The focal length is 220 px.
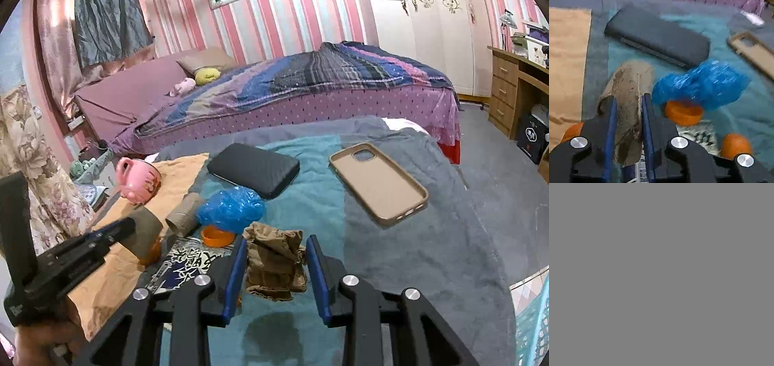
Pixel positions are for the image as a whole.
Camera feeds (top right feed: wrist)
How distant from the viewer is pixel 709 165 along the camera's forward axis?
0.236ft

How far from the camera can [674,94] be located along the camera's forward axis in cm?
21.8

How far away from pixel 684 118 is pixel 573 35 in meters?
0.187

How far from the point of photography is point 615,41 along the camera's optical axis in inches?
11.39

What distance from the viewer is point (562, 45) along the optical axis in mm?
258

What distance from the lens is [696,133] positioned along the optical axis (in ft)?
0.708

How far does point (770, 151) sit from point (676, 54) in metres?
0.176

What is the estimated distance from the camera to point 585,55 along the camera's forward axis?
0.258m

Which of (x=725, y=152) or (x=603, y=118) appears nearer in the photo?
(x=603, y=118)

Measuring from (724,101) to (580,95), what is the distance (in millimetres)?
151

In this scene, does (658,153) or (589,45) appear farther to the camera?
(589,45)

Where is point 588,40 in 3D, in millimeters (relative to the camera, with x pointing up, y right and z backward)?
(68, -100, -275)

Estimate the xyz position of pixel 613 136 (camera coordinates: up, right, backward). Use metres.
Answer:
(-0.019, -0.019, -0.088)

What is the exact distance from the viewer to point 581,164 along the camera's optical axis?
7.1cm

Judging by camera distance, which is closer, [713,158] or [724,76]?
[713,158]

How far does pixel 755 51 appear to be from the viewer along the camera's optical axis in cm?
35.7

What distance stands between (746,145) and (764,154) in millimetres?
53
